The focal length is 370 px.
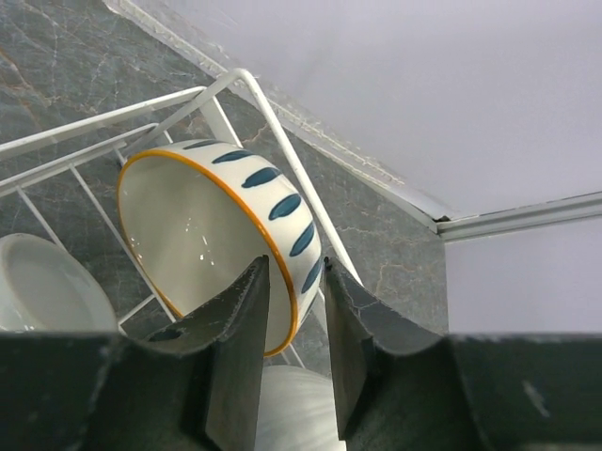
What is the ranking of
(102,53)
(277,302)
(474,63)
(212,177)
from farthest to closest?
(474,63) → (102,53) → (277,302) → (212,177)

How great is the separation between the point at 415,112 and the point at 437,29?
4.12 inches

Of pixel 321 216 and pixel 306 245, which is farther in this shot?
pixel 321 216

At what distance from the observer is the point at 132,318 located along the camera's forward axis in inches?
9.56

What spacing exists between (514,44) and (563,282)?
414 millimetres

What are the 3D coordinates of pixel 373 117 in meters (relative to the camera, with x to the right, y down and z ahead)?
(0.077, -0.115, 0.388)

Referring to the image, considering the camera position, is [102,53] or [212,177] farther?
[102,53]

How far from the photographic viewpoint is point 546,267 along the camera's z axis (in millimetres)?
568

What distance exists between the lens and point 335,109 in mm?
376

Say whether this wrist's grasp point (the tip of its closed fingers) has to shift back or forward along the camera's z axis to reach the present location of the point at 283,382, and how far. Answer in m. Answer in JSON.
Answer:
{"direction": "forward", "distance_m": 0.042}

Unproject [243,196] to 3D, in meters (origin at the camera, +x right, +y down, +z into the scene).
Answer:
(-0.021, -0.011, 0.136)

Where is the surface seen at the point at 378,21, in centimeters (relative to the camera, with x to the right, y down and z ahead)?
(5.8, -15.4, 27.3)

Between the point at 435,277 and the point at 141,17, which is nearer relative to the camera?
the point at 141,17

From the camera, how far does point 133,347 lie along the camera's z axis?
3.5 cm

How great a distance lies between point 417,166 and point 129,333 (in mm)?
393

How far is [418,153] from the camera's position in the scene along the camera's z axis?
454 mm

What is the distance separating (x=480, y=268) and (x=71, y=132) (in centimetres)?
64.8

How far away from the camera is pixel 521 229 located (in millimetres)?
609

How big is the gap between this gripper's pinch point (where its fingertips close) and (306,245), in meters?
0.010

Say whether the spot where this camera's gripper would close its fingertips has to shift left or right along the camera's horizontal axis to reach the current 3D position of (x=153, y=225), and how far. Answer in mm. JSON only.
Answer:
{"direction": "left", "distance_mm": 79}

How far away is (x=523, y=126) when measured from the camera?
1.271 feet

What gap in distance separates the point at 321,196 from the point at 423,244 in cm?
25.4

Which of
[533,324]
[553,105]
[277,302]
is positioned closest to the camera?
[277,302]

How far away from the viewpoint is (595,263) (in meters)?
0.527

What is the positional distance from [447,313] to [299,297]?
1.748 ft

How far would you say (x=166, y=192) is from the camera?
18.9cm

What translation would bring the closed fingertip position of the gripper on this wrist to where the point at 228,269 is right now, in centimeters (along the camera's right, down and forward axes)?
(-4.1, 0.8, 6.7)
